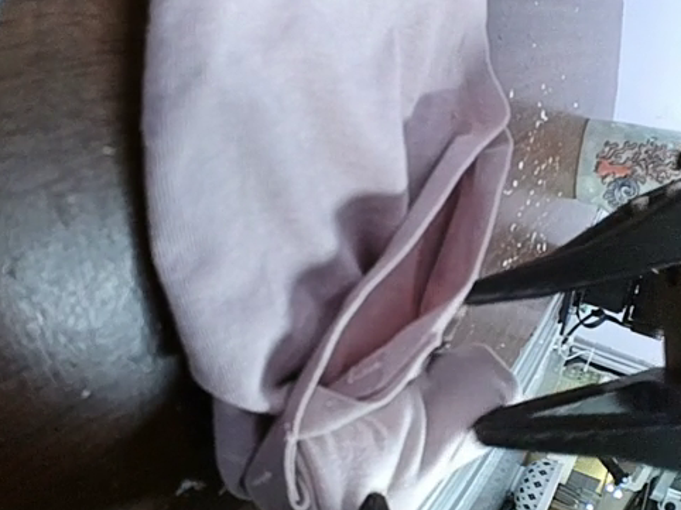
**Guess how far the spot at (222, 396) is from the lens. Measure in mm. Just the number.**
71

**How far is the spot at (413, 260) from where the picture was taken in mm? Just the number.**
103

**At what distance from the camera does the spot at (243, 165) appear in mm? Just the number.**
65

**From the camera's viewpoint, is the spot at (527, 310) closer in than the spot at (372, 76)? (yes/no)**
No.

